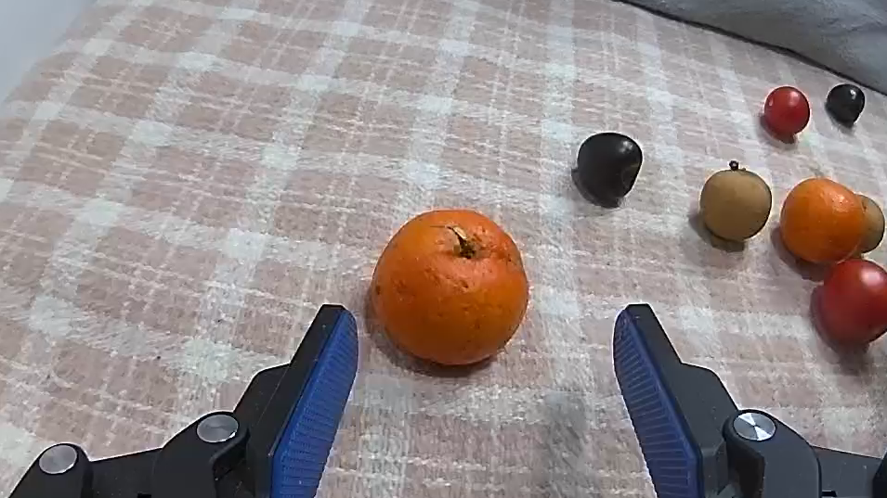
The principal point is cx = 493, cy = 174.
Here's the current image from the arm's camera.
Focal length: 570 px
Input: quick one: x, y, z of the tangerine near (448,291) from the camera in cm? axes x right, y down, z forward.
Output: (-0.9, 2.9, 13.1)
